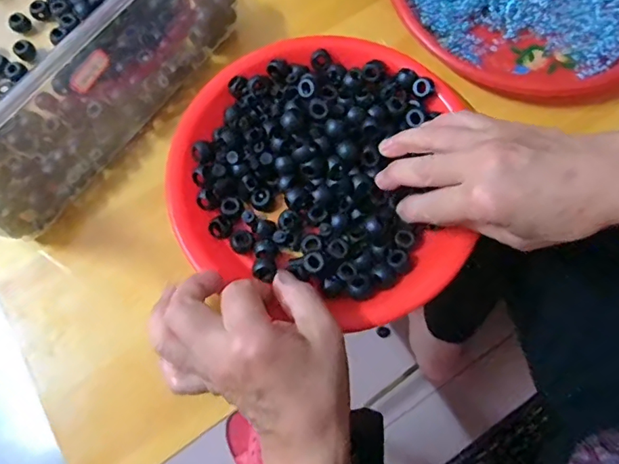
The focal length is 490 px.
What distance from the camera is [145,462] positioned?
38.2 cm

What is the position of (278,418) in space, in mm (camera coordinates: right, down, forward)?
(-17, 100, 279)

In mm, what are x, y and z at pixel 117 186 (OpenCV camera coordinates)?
(-156, -38, 398)

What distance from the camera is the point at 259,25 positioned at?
1.419ft

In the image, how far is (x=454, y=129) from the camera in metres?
0.311

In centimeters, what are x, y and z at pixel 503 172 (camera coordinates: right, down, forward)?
(10.9, -3.4, 27.3)

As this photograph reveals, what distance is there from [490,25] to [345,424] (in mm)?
345

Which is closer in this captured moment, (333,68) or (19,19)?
(333,68)

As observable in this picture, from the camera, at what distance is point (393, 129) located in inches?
14.96

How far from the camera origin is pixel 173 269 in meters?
0.381

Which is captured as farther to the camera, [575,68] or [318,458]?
[575,68]

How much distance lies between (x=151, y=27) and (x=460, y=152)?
0.287 m

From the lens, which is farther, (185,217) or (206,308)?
(185,217)

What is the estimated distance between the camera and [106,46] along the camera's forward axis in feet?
1.373

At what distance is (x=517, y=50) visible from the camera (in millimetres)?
414

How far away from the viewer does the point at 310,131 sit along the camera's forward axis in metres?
0.361

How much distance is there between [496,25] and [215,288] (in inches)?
12.90

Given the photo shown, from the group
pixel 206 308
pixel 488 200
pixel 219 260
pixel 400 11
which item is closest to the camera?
pixel 488 200

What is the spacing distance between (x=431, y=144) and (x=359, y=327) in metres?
0.130

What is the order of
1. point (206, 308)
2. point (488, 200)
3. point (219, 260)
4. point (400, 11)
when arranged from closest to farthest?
point (488, 200) < point (206, 308) < point (219, 260) < point (400, 11)

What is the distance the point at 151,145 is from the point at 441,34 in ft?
0.877

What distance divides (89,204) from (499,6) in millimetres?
387

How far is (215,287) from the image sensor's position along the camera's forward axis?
32.5 centimetres
